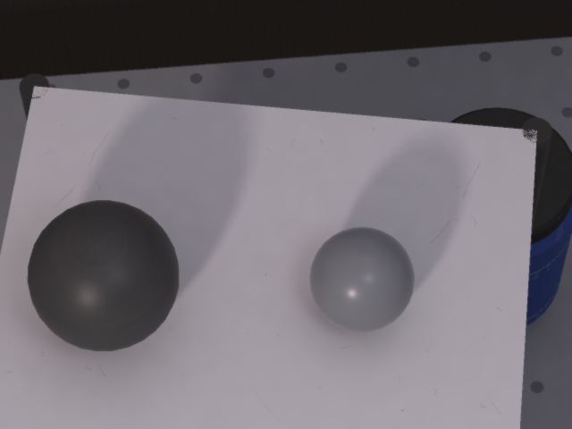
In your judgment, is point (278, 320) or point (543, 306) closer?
point (278, 320)

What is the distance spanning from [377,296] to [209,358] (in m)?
0.072

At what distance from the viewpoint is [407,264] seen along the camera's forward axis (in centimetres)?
75.2

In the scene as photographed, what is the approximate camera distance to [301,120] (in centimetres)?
81.8

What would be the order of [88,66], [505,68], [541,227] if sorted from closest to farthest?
[541,227] → [505,68] → [88,66]

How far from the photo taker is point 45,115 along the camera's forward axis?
2.690 feet

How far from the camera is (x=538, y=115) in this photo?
122.4 centimetres

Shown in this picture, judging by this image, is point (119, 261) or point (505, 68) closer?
point (119, 261)

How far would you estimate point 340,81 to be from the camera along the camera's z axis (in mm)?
1237

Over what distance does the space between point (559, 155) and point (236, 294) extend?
13.55 inches

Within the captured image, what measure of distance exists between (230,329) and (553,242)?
34.2 centimetres

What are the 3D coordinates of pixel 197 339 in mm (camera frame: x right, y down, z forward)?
(-34, 48, 771)

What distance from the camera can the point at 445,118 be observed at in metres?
1.224

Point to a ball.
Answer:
[362,279]

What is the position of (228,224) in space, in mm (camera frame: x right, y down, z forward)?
(-23, 4, 795)

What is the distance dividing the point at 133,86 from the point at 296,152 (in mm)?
441

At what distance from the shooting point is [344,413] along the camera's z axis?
75.5 cm

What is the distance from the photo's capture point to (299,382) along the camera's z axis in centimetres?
76.2
